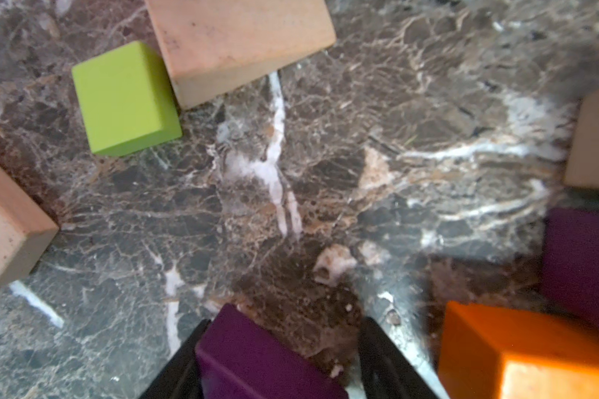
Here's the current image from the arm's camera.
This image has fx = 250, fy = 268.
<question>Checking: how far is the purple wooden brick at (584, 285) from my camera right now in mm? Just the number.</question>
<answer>73</answer>
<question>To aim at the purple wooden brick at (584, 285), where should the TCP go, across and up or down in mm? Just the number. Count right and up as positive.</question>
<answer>(87, 32)</answer>
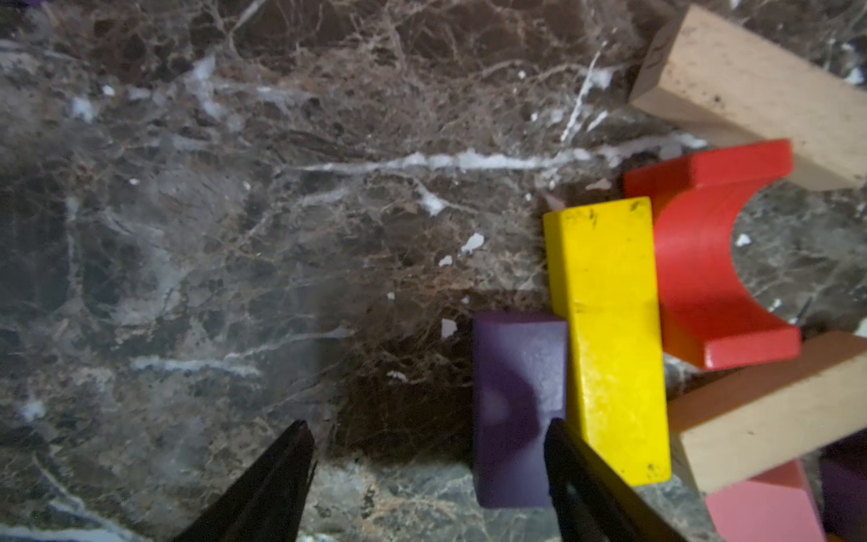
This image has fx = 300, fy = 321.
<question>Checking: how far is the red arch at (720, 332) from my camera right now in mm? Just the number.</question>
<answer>87</answer>
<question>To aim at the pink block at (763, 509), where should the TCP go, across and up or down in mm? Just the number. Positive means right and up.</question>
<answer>(129, -43)</answer>
